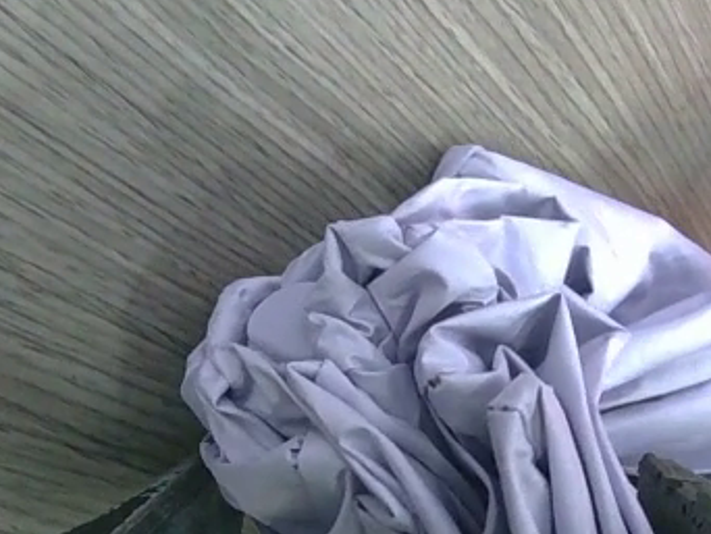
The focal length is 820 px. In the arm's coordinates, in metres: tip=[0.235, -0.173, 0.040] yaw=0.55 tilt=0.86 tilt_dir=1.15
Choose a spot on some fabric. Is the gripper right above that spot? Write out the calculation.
Fabric: pixel (433, 406)
Spot straight below the gripper: (437, 480)
Gap right in the image ≈ -0.010 m
Gap up in the image ≈ 0.022 m
Image right, in the arm's axes = (cos(yaw), sin(yaw)) = (cos(0.55), sin(0.55)) = (0.853, 0.523)
Image up, in the arm's axes = (-sin(yaw), cos(yaw)) = (-0.523, 0.853)
Move = gap right · image right + gap up · image up = -0.010 · (0.853, 0.523) + 0.022 · (-0.523, 0.853) = (-0.020, 0.014) m
Target = tip + move = (0.235, -0.173) + (-0.020, 0.014) = (0.215, -0.159) m
Distance to move = √((-0.020)² + 0.014²) = 0.024 m
Lined up (within 0.02 m)? 0.024 ≥ 0.02, so no
